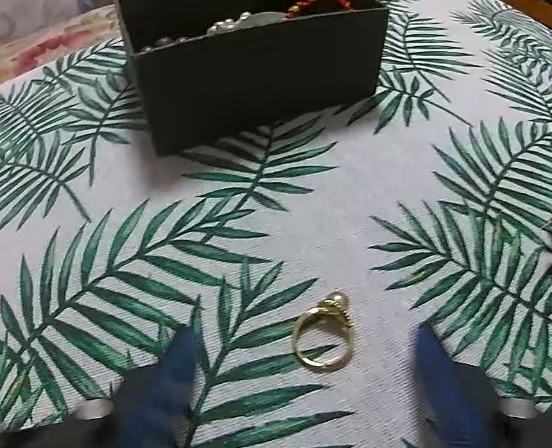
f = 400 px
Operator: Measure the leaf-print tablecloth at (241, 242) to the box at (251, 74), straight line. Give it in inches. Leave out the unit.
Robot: 3.1
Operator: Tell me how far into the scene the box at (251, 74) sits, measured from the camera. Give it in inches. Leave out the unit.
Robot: 6.8
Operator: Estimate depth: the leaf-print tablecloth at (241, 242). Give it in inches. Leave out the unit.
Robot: 6.1
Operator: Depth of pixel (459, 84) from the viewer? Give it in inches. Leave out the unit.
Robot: 9.1
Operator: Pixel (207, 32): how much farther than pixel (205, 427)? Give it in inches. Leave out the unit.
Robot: 4.9
